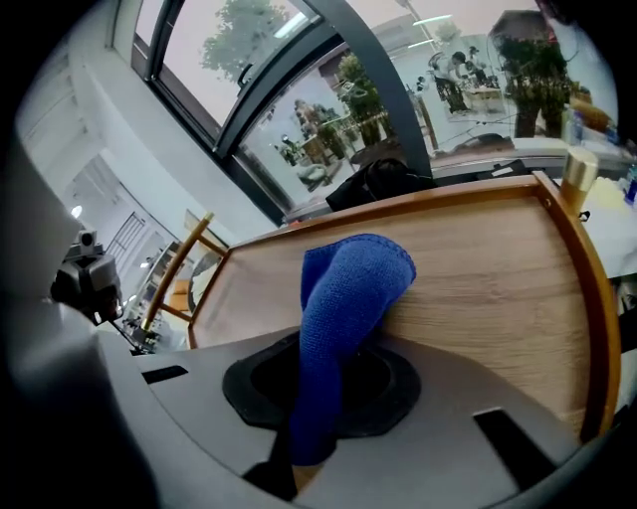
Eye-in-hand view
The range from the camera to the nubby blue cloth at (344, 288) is 6.9 cm.
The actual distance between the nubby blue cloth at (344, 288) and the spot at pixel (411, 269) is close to 4.1 cm.
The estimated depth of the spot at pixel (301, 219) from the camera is 96.1 cm.
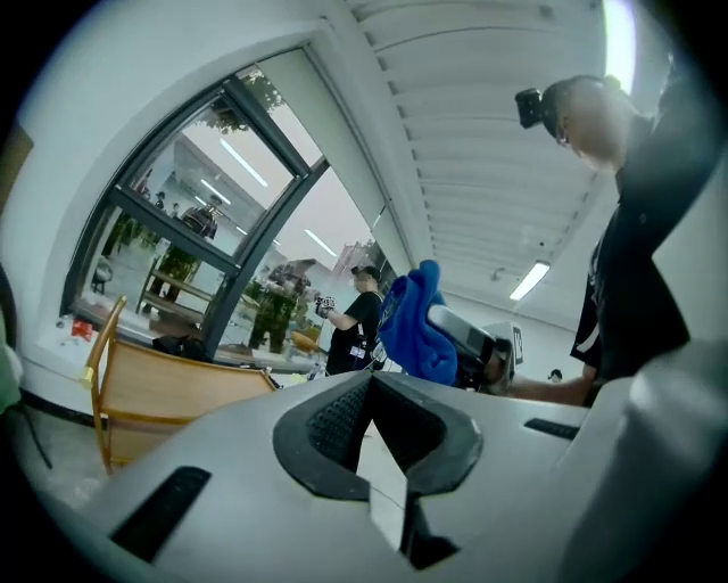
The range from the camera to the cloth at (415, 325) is 15.4 cm.
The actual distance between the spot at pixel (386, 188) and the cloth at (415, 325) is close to 204.7 cm.
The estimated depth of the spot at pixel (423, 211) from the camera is 225.0 cm.
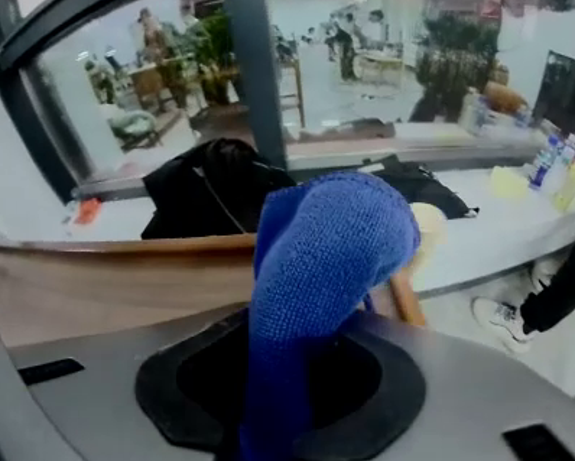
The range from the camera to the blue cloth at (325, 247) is 7.2 cm.
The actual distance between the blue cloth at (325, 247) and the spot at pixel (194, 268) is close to 14.1 cm.
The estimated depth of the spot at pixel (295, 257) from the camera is 7.4 cm.
